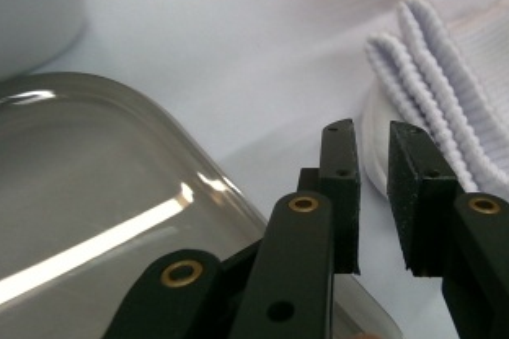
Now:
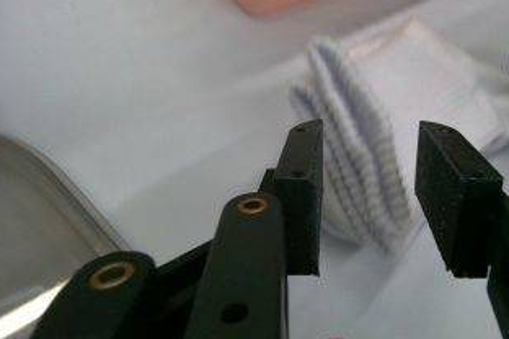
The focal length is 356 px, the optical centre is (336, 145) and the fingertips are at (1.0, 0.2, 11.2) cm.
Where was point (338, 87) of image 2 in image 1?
[427, 46]
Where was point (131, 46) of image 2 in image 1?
[218, 0]
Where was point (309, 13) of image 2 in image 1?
out of view
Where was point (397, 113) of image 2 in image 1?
[490, 80]
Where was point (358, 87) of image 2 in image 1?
[449, 48]
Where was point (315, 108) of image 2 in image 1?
[401, 68]
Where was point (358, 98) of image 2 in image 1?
[448, 59]
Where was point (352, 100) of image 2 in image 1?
[441, 61]
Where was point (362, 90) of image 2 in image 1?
[454, 52]
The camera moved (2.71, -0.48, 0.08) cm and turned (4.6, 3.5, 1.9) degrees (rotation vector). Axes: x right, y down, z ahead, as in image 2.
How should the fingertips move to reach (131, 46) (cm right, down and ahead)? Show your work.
In image 1: (218, 0)
Lens distortion: small
Without the rotation = (218, 0) rotated by (-4.6, -3.5, -1.9) degrees = (193, 34)
Shift in x = 193 - 131 = 62 px
Pixels from centre = 193 - 336 = -143 px
Depth = (focal length · move right - pixels from centre · move ahead) / shift = (356 · 2.71 - (-143) · 0.08) / 62 = (964.76 - (-11.44)) / 62 = 976.2 / 62 = 15.7 cm
Right of the camera = (x - centre x) · depth / focal length = (131 - 336) · 15.7 / 356 = -9.0 cm
Down from the camera = (y - centre y) · depth / focal length = (46 - 145) · 15.7 / 356 = -4.4 cm
Offset = (right, down, depth) - fingertips = (-9.0, -4.4, 15.7) - (1.0, 0.2, 11.2) = (-10.0, -4.6, 4.5) cm
Between the fingers? no
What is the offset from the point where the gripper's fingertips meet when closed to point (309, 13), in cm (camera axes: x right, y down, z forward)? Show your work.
In image 1: out of view, so can't triangulate
Depth ≈ 21.2 cm
Right of the camera = (x - centre x) · depth / focal length = (309 - 336) · 21.2 / 356 = -1.6 cm
Down from the camera = (y - centre y) · depth / focal length = (13 - 145) · 21.2 / 356 = -7.9 cm
Offset = (right, down, depth) - fingertips = (-1.6, -7.9, 21.2) - (1.0, 0.2, 11.2) = (-2.6, -8.1, 10.0) cm
Between the fingers? no
